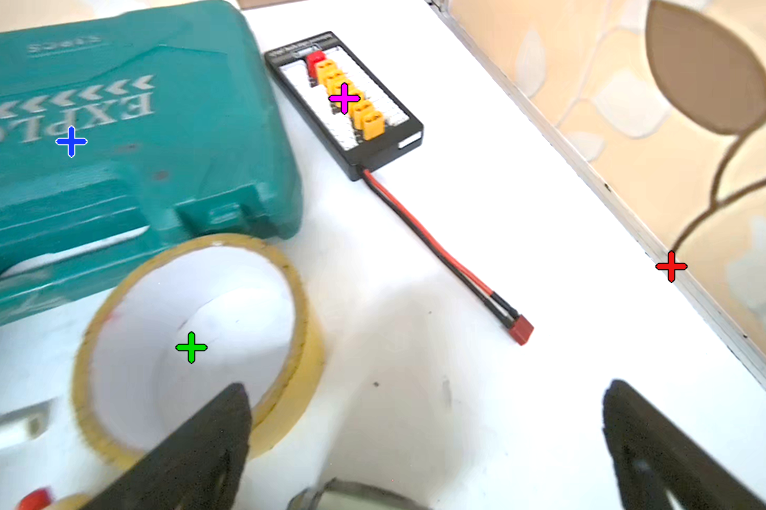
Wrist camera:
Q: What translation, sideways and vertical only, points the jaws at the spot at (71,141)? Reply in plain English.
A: Move 18.5 centimeters to the left and 3.3 centimeters up to align with the spot at (71,141).
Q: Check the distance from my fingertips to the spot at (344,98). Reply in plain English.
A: Looks like 23.3 centimeters.
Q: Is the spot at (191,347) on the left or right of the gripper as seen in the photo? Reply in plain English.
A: I'm going with left.
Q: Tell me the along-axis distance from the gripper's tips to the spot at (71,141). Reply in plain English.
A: Approx. 12.0 centimeters.
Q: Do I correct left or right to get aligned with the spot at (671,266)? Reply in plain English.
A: That's right.
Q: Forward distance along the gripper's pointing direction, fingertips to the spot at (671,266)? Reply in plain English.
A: About 16.3 centimeters, forward only.
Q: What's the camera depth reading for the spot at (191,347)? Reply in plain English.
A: It's roughly 19.0 centimeters from the lens.
